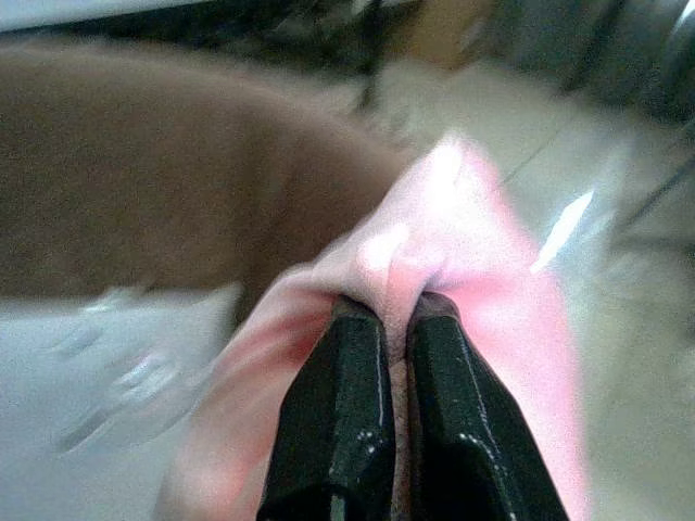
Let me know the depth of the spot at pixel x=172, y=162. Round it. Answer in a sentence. The camera's distance to the spot at pixel x=172, y=162 comes out to 15 in.
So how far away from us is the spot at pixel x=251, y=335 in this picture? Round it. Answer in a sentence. Looking through the camera, the spot at pixel x=251, y=335 is about 5 in away.
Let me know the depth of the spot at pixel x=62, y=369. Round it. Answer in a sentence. Looking through the camera, the spot at pixel x=62, y=369 is about 11 in away.
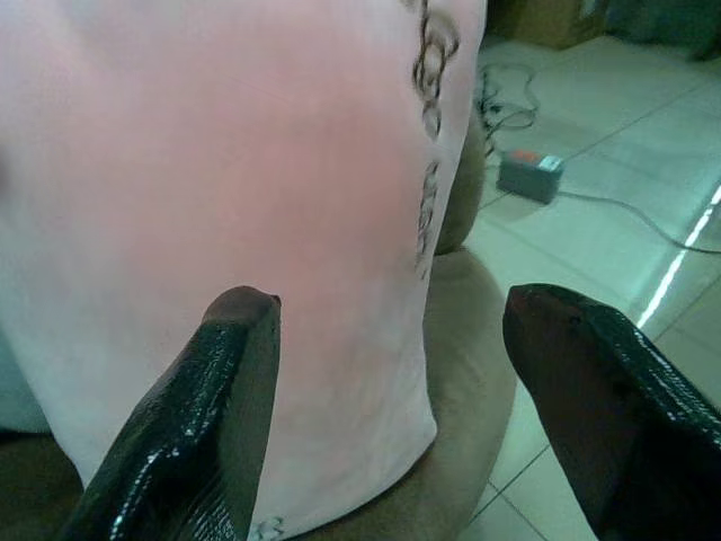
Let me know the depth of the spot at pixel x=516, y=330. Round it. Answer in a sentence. The camera's distance to the spot at pixel x=516, y=330 comes out to 4 in.
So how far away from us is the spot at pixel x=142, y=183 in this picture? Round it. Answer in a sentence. Looking through the camera, the spot at pixel x=142, y=183 is about 6 in away.
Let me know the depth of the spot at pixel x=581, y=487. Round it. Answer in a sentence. Looking through the camera, the spot at pixel x=581, y=487 is about 3 in away.
